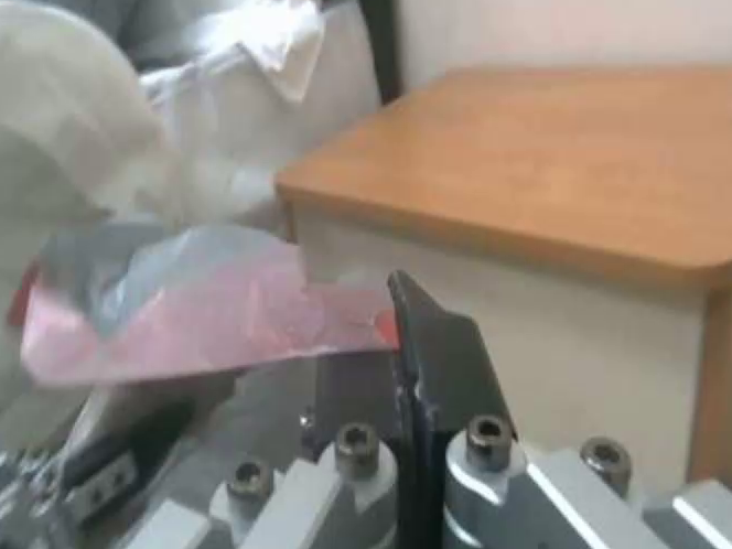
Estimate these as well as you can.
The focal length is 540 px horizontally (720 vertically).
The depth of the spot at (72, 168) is 0.37 m.
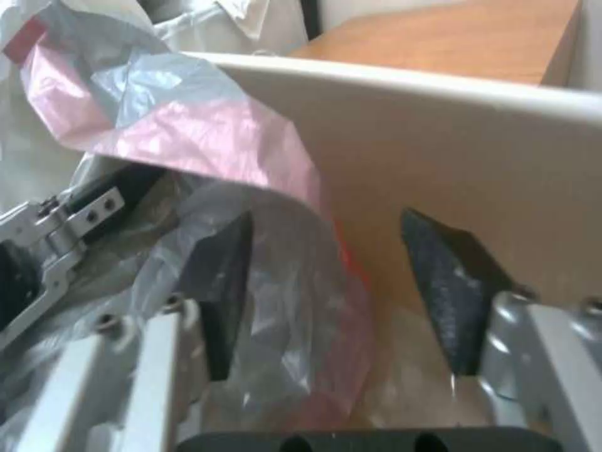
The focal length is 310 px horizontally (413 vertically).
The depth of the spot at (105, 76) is 0.15 m.
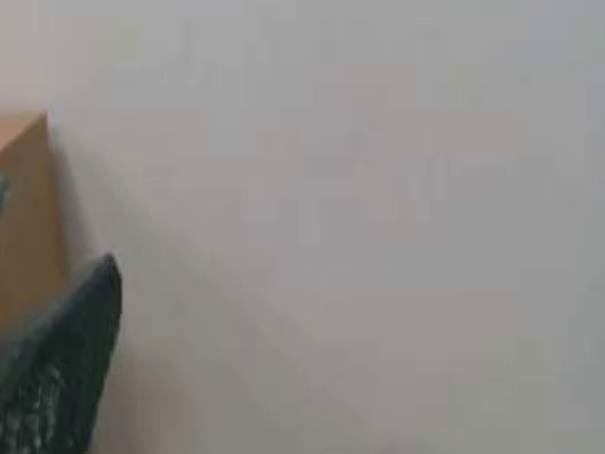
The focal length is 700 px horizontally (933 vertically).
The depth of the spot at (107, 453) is 0.82 m.
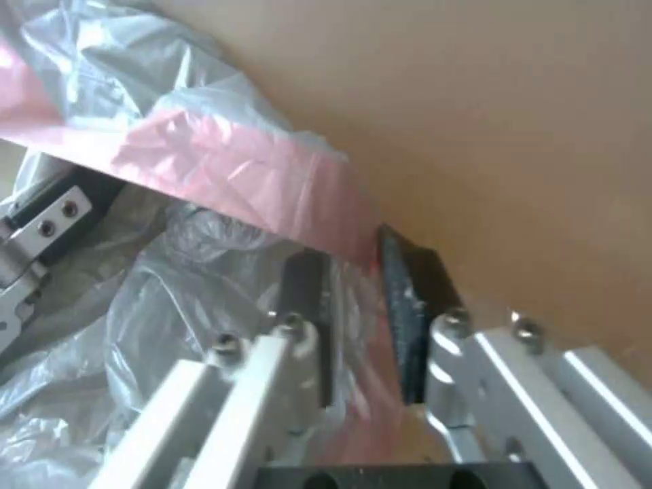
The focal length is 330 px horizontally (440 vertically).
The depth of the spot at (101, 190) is 0.14 m.
